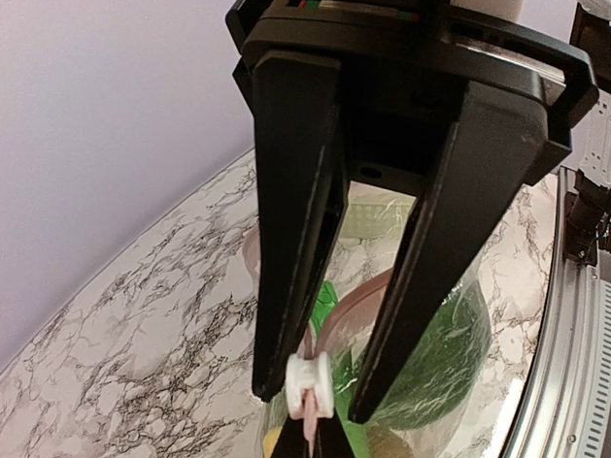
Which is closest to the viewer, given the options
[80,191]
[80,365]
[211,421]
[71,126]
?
[211,421]

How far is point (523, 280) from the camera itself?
41.9 centimetres

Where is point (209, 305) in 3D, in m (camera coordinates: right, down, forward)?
(-0.146, 0.115, 0.475)

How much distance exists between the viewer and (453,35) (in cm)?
6.3

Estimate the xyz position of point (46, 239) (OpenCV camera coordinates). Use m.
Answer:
(-0.473, 0.016, 0.470)

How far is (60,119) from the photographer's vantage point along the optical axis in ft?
1.430

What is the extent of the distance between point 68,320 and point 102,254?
0.154 metres

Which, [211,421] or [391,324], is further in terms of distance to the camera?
[211,421]

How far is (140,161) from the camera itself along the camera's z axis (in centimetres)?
59.5

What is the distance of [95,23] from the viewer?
1.369 ft

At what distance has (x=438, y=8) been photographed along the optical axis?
0.062m

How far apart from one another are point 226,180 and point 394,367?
0.696 meters

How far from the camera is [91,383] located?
1.270 ft

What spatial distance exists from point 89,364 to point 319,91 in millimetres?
546

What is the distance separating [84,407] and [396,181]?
0.516m

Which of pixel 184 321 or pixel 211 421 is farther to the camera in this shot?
pixel 184 321

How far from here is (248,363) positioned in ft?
1.307
